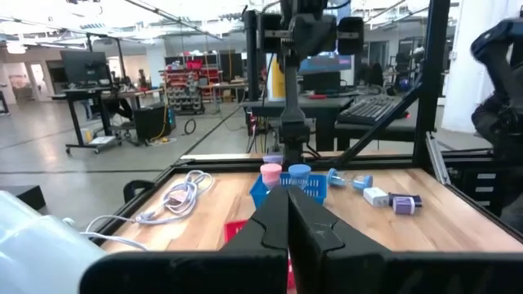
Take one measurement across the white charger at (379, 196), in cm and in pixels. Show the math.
Real size: about 4.9 cm
Edges: (364, 196), (388, 196)
Size in the image = 388 - 364 = 24 px
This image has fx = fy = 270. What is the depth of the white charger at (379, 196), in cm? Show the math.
Distance from the camera = focal length * real size / size in the image = 270 * 4.9 / 24 = 55.1 cm
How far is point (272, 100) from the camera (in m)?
1.17
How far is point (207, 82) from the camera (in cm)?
504.3
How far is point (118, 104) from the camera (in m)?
4.21
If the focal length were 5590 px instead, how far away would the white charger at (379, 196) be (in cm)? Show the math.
Distance from the camera = focal length * real size / size in the image = 5590 * 4.9 / 24 = 1141.3 cm
